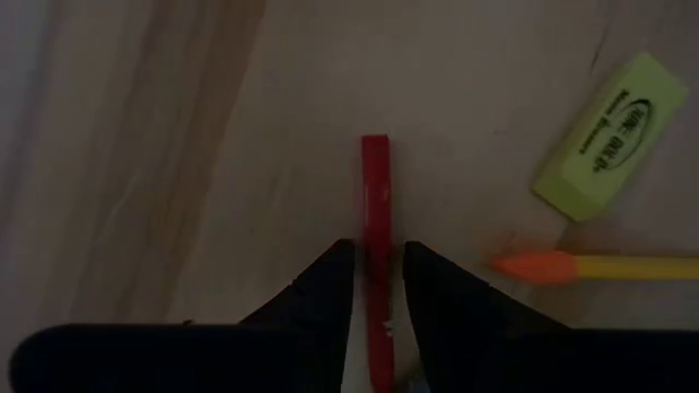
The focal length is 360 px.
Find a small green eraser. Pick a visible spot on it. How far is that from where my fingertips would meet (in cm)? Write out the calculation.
Where the fingertips would meet: pixel (384, 261), depth ≈ 11.0 cm
Small green eraser: pixel (617, 130), depth ≈ 10.4 cm
Forward = object depth - fingertip depth = 10.4 - 11.0 = -0.6 cm
Right of the fingertips ≈ 6.9 cm
Down from the fingertips ≈ -4.0 cm
Distance = sqrt(forward^2 + right^2 + down^2) = sqrt((-0.6)^2 + 6.9^2 + (-4.0)^2) = 8.0 cm
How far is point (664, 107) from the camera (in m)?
0.104
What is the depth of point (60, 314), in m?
0.102
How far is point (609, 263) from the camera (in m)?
0.110
